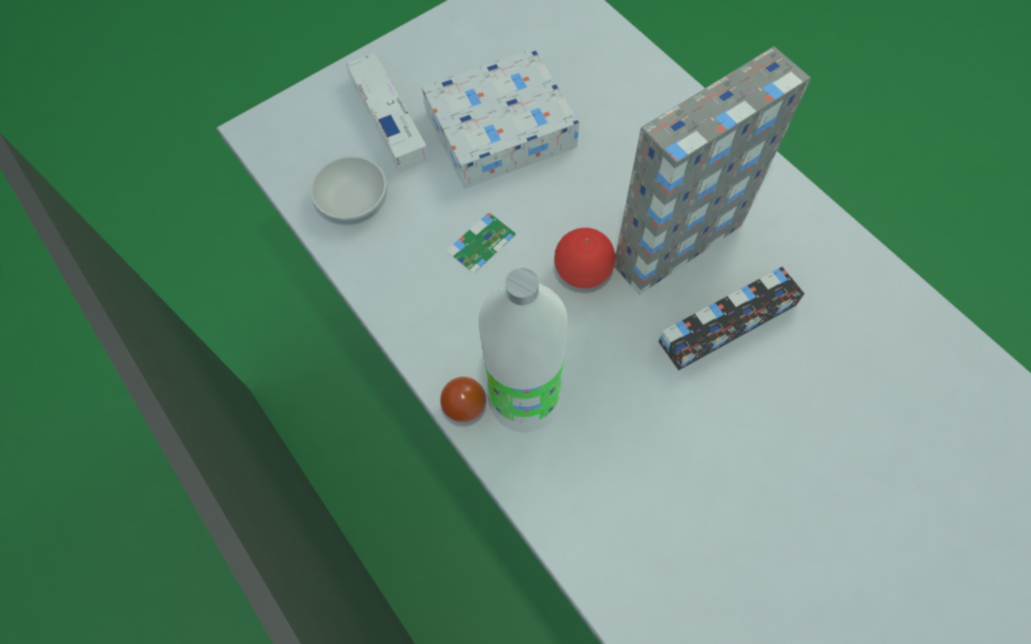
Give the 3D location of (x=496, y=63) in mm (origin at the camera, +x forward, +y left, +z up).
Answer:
(1122, 28, 383)

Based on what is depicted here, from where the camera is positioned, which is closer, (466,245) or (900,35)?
(466,245)

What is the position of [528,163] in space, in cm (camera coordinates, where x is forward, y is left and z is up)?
(110.5, -1.9, 23.2)

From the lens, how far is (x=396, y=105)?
3.666ft

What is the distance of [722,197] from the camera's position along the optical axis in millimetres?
919

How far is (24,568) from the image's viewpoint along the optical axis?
5.379 feet

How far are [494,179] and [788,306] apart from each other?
44.3 centimetres

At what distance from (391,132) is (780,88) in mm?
548

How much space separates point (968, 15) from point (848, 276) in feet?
5.799

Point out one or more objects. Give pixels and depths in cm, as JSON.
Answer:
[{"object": "card", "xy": [481, 242], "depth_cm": 105.5}, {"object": "bowl", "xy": [348, 187], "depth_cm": 109.5}]

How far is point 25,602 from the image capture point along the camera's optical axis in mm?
1610

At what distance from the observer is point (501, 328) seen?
713 mm

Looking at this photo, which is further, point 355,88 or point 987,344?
point 355,88

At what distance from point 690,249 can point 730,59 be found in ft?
4.747

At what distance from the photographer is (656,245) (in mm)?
908

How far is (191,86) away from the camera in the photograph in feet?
7.257

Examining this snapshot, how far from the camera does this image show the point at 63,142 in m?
2.134

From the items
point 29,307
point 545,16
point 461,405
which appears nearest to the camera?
point 461,405
